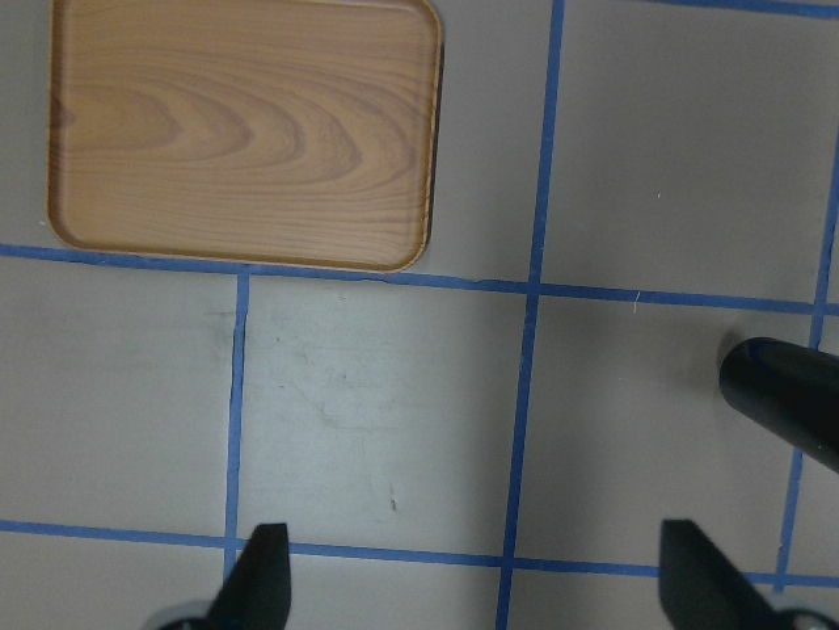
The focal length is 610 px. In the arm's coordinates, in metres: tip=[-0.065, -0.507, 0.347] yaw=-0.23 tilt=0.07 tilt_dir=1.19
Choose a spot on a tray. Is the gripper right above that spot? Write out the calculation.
Tray: at (226, 130)
Going straight down, the gripper lands at: (437, 366)
Error right in the picture ~ -0.168 m
Error up in the picture ~ 0.195 m
Picture right, in the arm's axes = (cos(yaw), sin(yaw)) = (cos(-0.23), sin(-0.23)) = (0.974, -0.228)
Picture up, in the arm's axes = (-sin(yaw), cos(yaw)) = (0.228, 0.974)
Move = error right * picture right + error up * picture up = -0.168 * (0.974, -0.228) + 0.195 * (0.228, 0.974) = (-0.119, 0.228) m
New position = tip + move = (-0.065, -0.507) + (-0.119, 0.228) = (-0.184, -0.279) m
Length of the move = sqrt((-0.119)**2 + 0.228**2) = 0.257 m
Lined up (within 0.02 m)? 0.257 >= 0.02, so no
